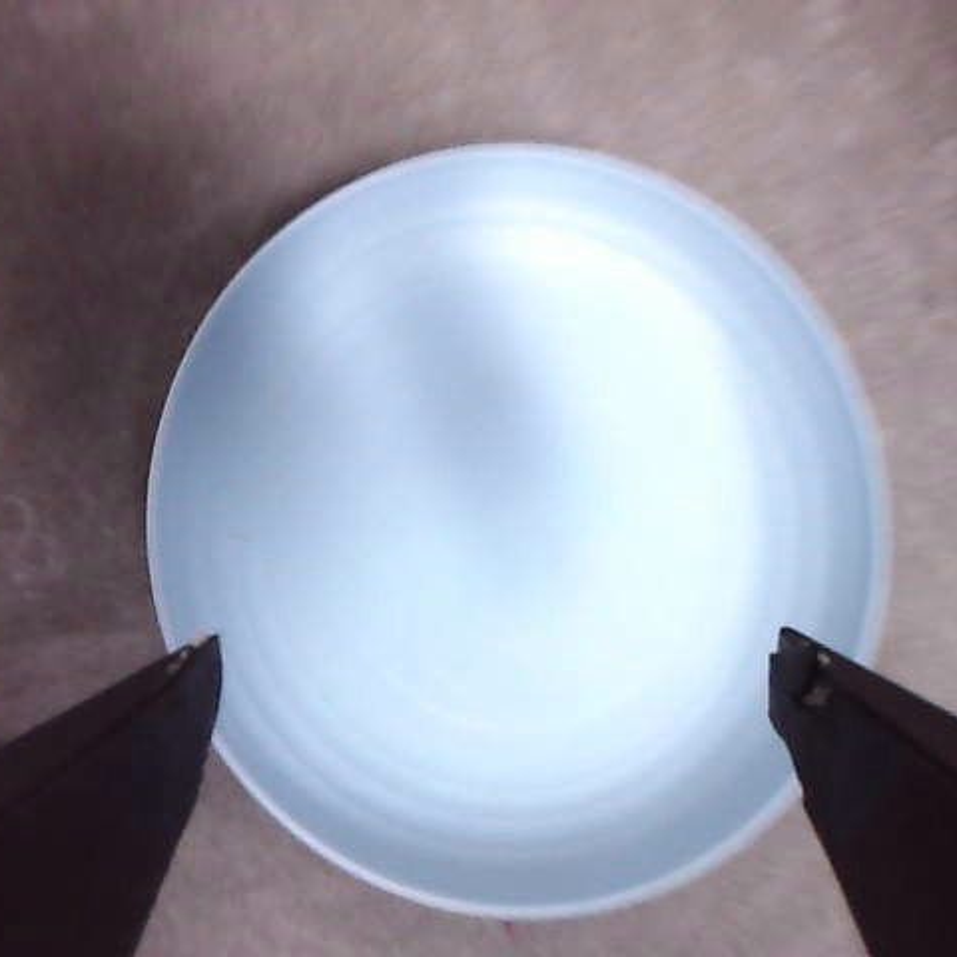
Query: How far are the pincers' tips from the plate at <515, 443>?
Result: About 13.6 centimeters
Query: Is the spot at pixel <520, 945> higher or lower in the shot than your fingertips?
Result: Lower
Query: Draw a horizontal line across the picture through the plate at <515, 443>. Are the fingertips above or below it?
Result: Below
